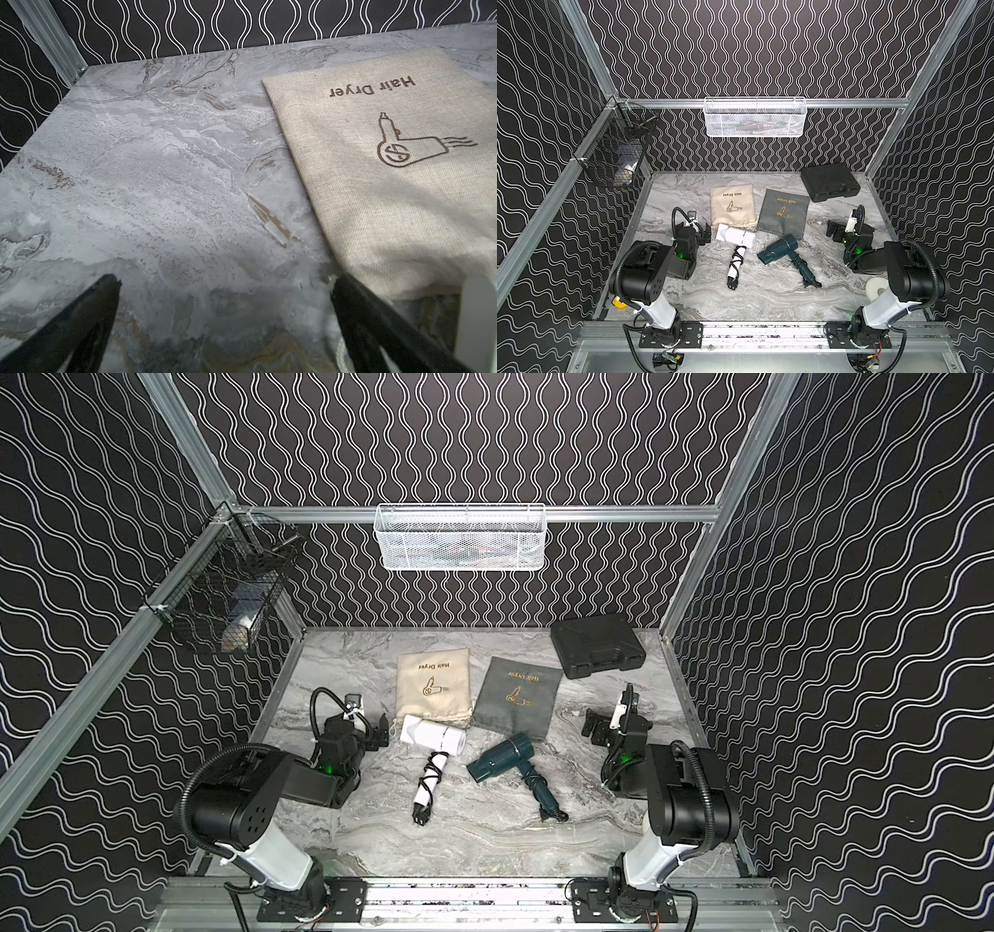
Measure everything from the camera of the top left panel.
<question>Along the gripper's pointing direction, would the beige pouch at [415, 187] lie beyond a 3.7cm advance? True or false?</question>
<answer>True.</answer>
<question>How far must the arm move sideways so the gripper is aligned with the beige pouch at [415, 187] in cm?</question>
<answer>Approximately 14.7cm right.</answer>
